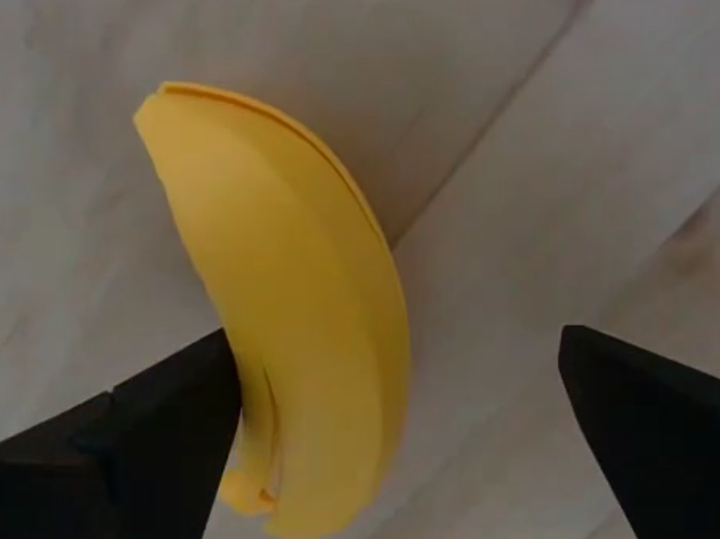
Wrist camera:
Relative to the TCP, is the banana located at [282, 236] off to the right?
No.
